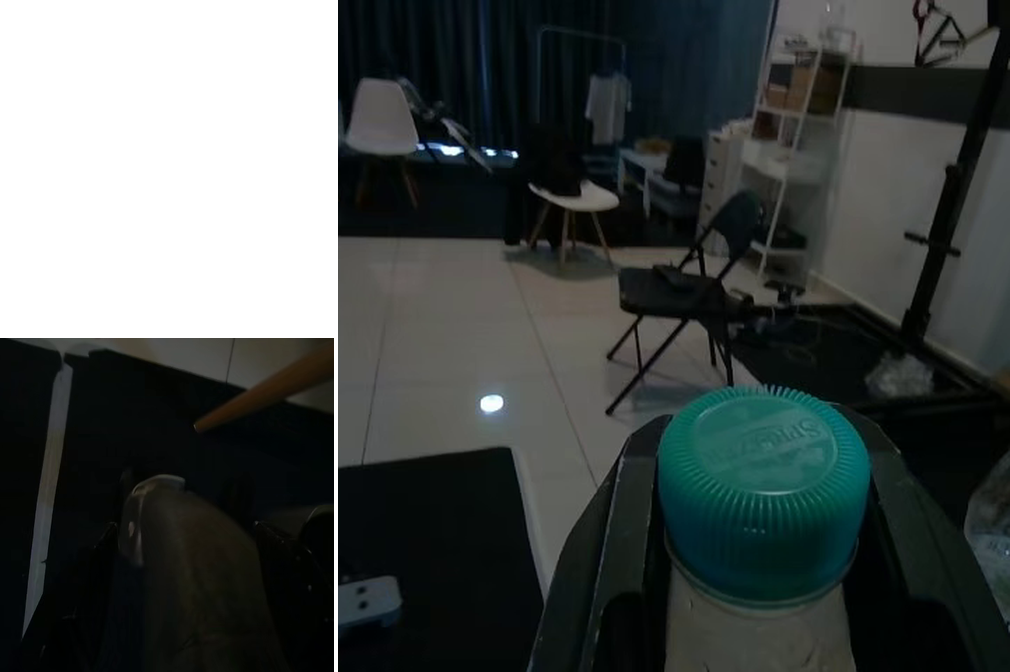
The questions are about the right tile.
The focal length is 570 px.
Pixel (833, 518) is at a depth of 6.5 cm.
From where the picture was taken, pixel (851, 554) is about 7.0 cm away.
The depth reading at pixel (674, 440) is 7.5 cm.
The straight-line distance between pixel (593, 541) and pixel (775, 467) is 2.4 cm.
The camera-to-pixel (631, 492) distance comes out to 7.3 cm.
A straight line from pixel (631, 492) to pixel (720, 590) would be 1.6 cm long.
